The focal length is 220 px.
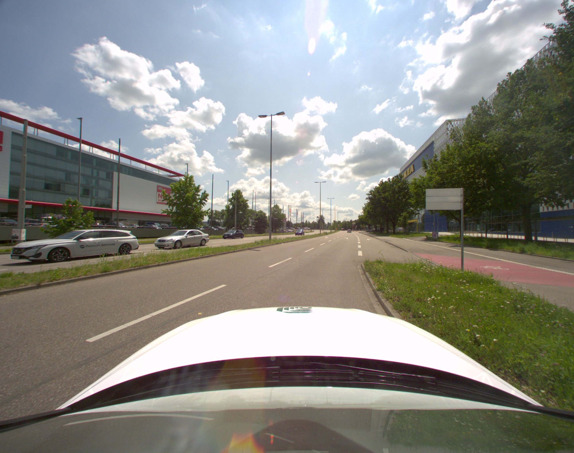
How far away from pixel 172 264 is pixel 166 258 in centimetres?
83

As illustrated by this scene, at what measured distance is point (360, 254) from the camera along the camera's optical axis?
1322cm

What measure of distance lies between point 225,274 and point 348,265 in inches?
207

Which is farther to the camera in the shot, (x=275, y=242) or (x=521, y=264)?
(x=275, y=242)

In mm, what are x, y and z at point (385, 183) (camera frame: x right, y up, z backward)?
(24583, 10667, -53128)

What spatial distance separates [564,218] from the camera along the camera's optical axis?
23666mm

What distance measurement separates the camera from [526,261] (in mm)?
10188

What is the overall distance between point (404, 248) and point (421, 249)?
122 cm

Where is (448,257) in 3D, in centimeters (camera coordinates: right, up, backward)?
(913, -173, -1202)

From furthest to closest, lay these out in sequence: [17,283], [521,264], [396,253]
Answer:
[396,253]
[521,264]
[17,283]

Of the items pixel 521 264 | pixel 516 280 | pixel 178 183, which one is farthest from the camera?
pixel 178 183

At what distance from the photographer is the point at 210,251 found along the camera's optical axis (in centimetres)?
1125

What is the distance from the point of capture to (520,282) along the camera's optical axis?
6.30 metres

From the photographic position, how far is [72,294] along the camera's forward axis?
4669 mm

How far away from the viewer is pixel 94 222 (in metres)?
22.6

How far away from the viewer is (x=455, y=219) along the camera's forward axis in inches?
1285

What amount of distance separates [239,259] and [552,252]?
54.0ft

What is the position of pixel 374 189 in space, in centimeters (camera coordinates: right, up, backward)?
(2308, 968, -5612)

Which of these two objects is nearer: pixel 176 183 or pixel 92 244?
pixel 92 244

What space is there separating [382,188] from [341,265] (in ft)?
169

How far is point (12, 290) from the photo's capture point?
4.67 m

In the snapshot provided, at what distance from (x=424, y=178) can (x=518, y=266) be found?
29174 millimetres

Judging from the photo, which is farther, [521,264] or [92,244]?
[92,244]
